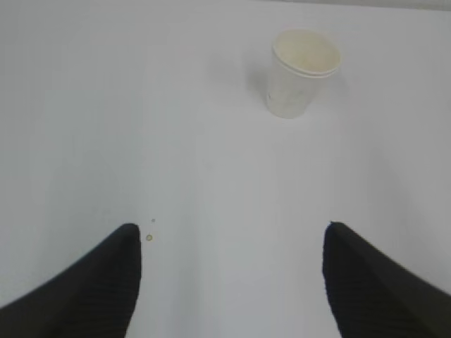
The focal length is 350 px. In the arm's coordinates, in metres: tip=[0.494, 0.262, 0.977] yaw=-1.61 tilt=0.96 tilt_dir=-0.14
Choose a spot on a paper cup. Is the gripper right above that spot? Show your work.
Paper cup: pixel (302, 72)
Where the gripper would land: (191, 330)
Gap right in the image ≈ 0.095 m
Gap up in the image ≈ 0.234 m
Image right, in the arm's axes = (cos(yaw), sin(yaw)) = (cos(-1.61), sin(-1.61)) = (-0.039, -0.999)
Image up, in the arm's axes = (-sin(yaw), cos(yaw)) = (0.999, -0.039)
Move = gap right × image right + gap up × image up = 0.095 × (-0.039, -0.999) + 0.234 × (0.999, -0.039) = (0.230, -0.104) m
New position = tip + move = (0.494, 0.262) + (0.230, -0.104) = (0.724, 0.158) m
Distance to move = √(0.230² + (-0.104)²) = 0.252 m
Lined up (within 0.02 m)? 0.252 ≥ 0.02, so no
